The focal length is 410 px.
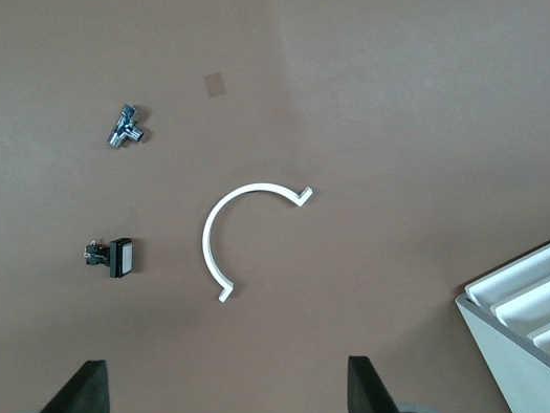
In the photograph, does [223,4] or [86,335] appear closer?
[223,4]

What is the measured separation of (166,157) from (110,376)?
334 mm

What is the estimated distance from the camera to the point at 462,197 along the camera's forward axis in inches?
22.84

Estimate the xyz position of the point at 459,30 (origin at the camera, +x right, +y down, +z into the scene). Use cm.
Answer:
(24.6, -23.4, 55.4)

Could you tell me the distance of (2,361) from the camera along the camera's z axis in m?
0.57

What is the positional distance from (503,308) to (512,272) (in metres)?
0.09

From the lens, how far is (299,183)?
0.57 meters

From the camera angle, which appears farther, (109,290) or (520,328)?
(109,290)

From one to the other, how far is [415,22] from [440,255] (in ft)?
1.05

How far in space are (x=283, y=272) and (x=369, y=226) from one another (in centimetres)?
13.7

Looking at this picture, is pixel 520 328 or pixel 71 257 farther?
pixel 71 257

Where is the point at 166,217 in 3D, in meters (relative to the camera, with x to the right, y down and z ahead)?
(-0.153, 0.015, 0.562)

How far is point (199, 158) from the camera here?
21.87 inches

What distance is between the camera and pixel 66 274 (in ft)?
1.85

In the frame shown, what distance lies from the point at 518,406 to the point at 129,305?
0.56 m

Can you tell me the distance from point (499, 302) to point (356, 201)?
0.721 feet

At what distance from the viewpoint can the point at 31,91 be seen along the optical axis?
1.750 feet

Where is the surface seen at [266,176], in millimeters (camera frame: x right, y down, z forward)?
(-12, -41, 563)

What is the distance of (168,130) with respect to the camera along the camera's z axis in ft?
1.80

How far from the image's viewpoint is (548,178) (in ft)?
1.91

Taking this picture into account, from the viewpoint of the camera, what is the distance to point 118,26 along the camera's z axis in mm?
530
